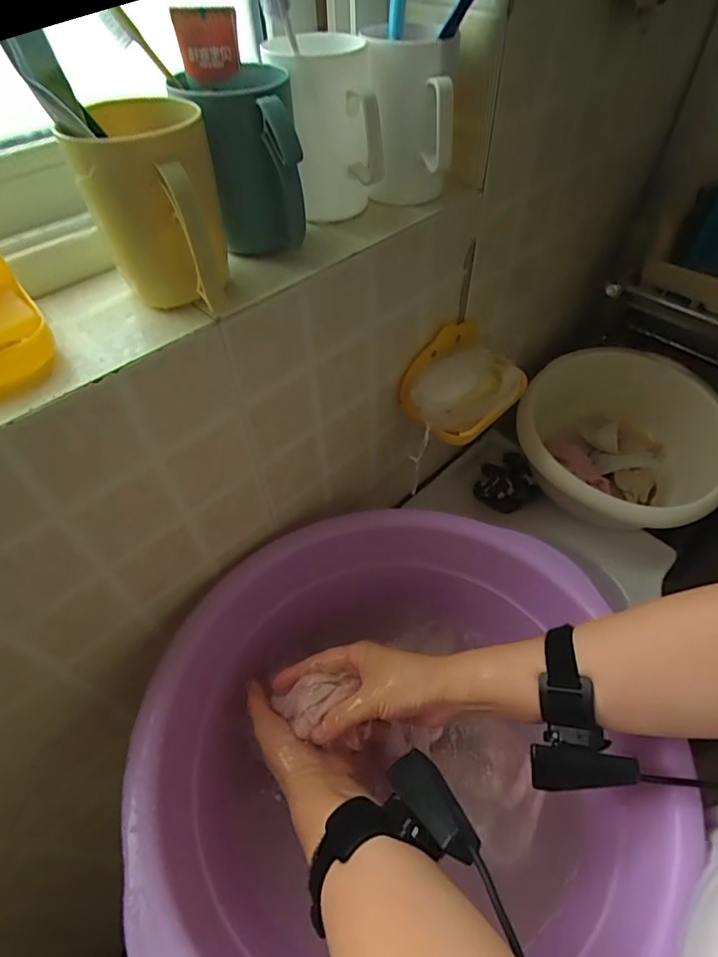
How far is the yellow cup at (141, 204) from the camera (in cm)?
35.0
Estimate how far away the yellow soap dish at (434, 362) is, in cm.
56.9
